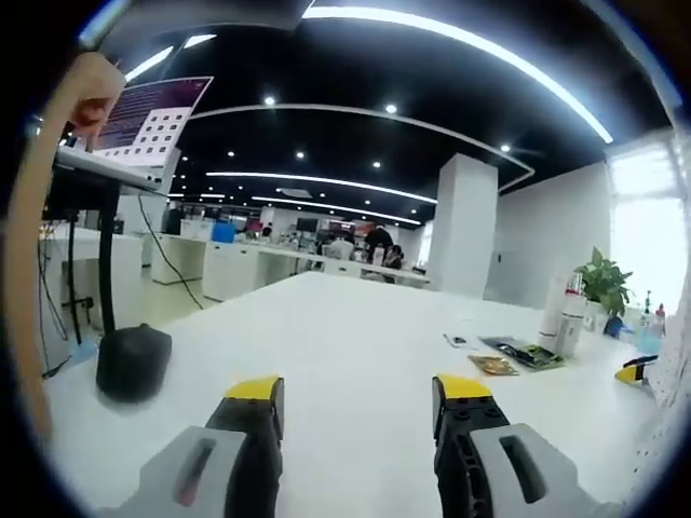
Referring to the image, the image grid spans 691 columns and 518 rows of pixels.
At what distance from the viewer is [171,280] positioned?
2557mm

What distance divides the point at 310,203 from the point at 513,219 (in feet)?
13.200

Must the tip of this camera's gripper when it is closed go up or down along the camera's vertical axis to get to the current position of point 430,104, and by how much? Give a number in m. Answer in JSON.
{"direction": "up", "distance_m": 2.000}

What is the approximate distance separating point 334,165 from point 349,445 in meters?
4.598

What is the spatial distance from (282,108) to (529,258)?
3921mm

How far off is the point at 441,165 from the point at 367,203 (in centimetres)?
192.9

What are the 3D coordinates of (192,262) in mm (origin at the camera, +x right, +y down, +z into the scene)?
(-2520, -166, 2897)

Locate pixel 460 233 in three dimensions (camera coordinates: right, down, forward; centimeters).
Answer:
(138.2, -52.2, 274.1)

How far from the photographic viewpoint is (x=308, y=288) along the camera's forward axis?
633 mm

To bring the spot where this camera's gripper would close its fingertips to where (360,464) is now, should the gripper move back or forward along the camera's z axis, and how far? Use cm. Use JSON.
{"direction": "back", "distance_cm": 2.9}

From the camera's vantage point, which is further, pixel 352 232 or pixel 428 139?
pixel 352 232

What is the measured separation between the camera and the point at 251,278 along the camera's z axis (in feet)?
8.127

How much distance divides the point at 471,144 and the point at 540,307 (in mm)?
2386

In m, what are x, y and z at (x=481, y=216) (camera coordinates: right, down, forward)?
(1.717, -0.778, 2.709)

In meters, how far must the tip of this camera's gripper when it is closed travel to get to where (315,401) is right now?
0.062

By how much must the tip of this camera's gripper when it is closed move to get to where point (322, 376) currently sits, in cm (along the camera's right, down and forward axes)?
(-2.7, 4.4, 6.9)

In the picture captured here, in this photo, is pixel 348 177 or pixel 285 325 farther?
pixel 348 177

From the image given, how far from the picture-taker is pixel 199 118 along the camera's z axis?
2441 mm

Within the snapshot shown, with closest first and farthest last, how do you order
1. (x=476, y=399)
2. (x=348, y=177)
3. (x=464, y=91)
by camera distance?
(x=476, y=399) < (x=464, y=91) < (x=348, y=177)

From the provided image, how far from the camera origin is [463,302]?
2.895 feet

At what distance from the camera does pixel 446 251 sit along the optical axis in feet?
9.232

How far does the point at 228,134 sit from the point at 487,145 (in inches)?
162.87

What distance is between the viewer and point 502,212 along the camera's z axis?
131.80 inches

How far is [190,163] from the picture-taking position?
4.005m

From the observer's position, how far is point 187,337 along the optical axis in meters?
0.191

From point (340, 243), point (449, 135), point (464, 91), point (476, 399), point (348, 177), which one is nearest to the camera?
point (476, 399)

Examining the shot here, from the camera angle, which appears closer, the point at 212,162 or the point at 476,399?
the point at 476,399
